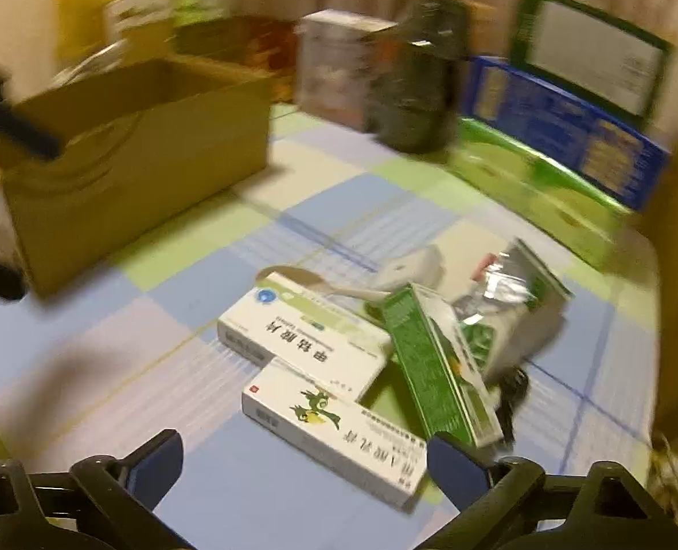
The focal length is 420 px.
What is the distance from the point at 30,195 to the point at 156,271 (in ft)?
0.458

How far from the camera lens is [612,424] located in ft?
1.037

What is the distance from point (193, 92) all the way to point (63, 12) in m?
1.303

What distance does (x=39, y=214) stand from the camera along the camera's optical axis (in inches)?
11.29

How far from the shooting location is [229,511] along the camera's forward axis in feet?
0.720

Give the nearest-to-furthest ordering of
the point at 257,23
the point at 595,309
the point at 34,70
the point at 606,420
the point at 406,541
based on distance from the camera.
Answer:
the point at 406,541
the point at 606,420
the point at 595,309
the point at 257,23
the point at 34,70

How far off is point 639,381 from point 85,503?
47.6 cm

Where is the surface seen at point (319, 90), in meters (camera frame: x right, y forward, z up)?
(-0.028, 0.680, 0.313)

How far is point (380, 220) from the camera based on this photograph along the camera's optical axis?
1.614ft

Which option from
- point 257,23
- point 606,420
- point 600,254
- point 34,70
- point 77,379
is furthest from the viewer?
point 34,70

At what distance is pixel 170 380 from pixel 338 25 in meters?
0.579

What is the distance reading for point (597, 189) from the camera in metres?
0.468

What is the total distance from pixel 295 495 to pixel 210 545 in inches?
2.41

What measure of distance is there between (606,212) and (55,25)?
6.243 feet

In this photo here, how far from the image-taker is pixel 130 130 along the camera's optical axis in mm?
334

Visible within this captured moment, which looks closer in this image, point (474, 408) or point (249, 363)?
point (474, 408)

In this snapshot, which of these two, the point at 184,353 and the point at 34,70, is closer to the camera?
the point at 184,353

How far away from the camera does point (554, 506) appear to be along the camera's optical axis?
2.85 inches

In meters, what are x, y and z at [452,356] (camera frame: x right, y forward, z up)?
(0.073, 0.264, -0.050)

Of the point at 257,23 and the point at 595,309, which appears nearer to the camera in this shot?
the point at 595,309

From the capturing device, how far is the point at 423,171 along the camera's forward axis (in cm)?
61.6

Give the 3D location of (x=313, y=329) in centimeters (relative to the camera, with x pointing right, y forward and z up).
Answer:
(-1.9, 31.2, -3.9)

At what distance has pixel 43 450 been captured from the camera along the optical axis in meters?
0.218
